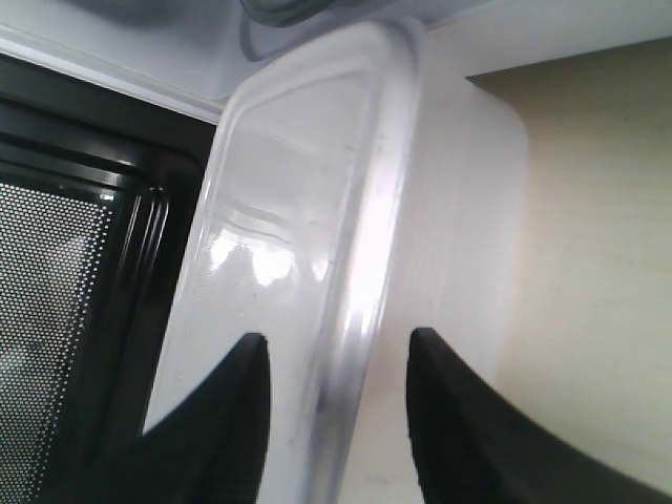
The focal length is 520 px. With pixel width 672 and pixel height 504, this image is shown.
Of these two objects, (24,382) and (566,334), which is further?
(24,382)

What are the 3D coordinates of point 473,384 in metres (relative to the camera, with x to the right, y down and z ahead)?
(0.024, 0.027, 0.090)

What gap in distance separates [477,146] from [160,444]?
0.375 feet

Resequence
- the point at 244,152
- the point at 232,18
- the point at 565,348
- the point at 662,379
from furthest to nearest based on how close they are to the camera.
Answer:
1. the point at 232,18
2. the point at 244,152
3. the point at 565,348
4. the point at 662,379

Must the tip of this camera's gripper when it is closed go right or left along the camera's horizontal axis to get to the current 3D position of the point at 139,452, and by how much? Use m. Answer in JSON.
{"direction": "left", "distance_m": 0.028}

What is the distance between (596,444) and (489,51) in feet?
0.35

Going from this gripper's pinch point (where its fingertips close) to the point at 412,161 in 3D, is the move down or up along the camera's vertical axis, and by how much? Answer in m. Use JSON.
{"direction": "up", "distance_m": 0.051}

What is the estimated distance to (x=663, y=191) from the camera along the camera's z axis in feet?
0.43

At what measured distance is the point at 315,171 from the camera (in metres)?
0.16

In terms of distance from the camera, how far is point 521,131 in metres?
0.17

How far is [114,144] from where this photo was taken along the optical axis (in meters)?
0.29

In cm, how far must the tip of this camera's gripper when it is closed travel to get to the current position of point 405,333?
2.4

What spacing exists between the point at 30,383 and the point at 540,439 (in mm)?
296

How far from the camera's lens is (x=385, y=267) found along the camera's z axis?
0.13 m

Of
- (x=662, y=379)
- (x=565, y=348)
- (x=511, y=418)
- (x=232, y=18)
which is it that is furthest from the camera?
(x=232, y=18)

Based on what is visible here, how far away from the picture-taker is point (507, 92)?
18.0cm

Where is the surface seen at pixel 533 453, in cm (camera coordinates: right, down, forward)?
(2.7, 3.0, 7.0)

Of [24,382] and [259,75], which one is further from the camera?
[24,382]

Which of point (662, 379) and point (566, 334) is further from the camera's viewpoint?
point (566, 334)

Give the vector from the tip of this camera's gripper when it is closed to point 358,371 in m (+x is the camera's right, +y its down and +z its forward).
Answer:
(0.004, 0.000, 0.004)

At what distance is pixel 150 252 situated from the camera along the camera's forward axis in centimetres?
30.6

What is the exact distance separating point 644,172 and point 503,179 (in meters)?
0.04

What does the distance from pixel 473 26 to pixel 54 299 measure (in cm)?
26.3

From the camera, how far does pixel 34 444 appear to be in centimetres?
29.1

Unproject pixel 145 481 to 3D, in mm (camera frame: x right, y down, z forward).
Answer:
(-23, 31, 64)

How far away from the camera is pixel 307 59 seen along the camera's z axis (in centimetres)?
17.9

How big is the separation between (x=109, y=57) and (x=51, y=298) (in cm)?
13.5
